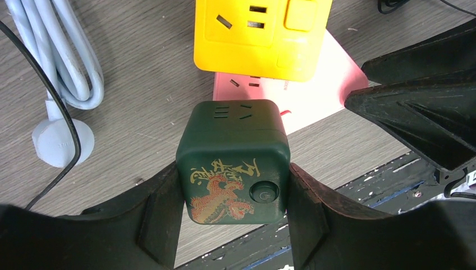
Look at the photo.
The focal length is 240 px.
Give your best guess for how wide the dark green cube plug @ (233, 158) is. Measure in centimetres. Somewhere near 5.5 centimetres.
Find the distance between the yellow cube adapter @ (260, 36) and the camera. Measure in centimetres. Somewhere near 10.8 centimetres.
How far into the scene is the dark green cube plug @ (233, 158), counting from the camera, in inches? Maybe 4.5 inches.
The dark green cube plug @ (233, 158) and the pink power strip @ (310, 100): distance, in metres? ~0.098 metres
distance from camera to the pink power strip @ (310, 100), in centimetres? 18.5 centimetres.
